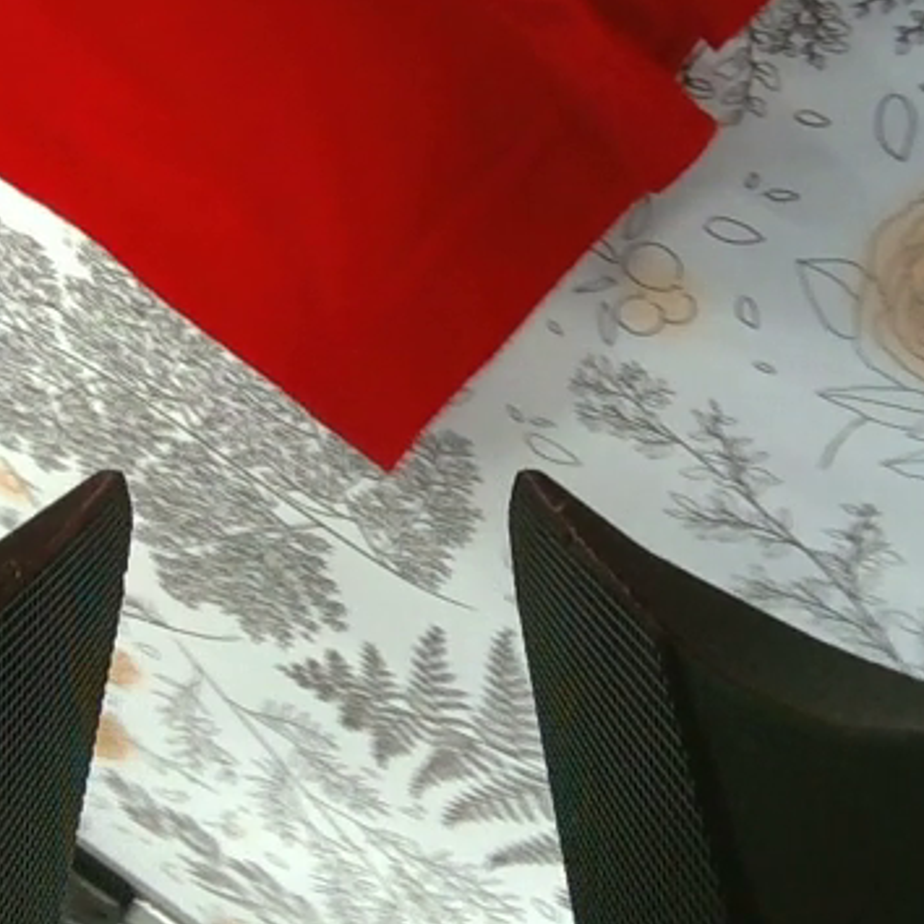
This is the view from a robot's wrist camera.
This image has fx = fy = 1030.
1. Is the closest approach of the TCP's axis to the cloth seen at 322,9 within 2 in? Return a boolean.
True
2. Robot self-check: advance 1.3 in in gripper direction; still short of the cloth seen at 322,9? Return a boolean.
True
